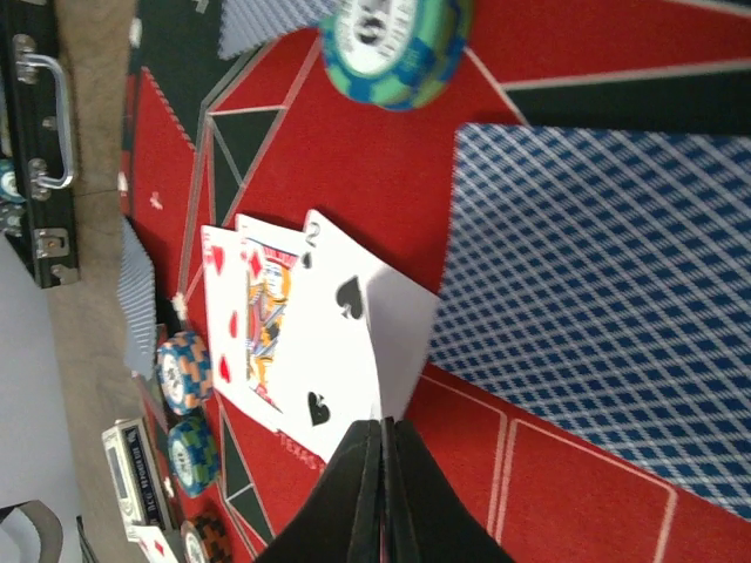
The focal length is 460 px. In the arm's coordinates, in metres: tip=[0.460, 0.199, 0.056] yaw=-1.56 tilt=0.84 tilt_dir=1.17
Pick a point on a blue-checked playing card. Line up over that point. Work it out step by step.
Blue-checked playing card: at (595, 292)
Where the gripper would land: (476, 400)
Offset right in the image ≈ 0.028 m
Offset up in the image ≈ 0.033 m
Image right, in the arm's axes = (cos(yaw), sin(yaw)) = (cos(-1.56), sin(-1.56)) = (0.011, -1.000)
Image up, in the arm's axes = (-sin(yaw), cos(yaw)) = (1.000, 0.011)
Move = offset right · image right + offset up · image up = 0.028 · (0.011, -1.000) + 0.033 · (1.000, 0.011) = (0.033, -0.028) m
New position = tip + move = (0.460, 0.199) + (0.033, -0.028) = (0.493, 0.171) m
Distance to move = √(0.033² + (-0.028)²) = 0.043 m
Lined up to begin with (within 0.02 m)? 0.043 ≥ 0.02, so no
